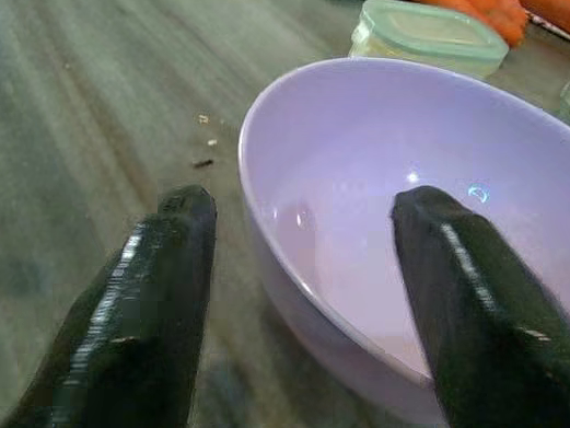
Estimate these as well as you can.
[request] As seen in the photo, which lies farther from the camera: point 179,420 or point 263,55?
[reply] Point 263,55
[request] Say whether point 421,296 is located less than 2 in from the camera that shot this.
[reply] No
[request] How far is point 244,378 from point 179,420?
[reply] ~2.4 in
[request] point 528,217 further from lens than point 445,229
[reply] Yes
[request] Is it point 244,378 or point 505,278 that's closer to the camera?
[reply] Point 505,278
